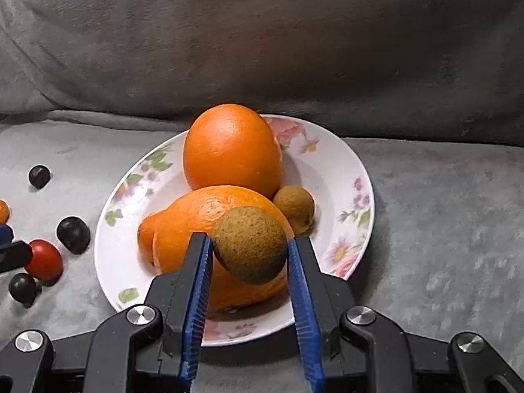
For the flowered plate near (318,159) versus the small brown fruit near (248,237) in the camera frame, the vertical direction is up.
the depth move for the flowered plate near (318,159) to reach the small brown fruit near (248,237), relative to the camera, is closer
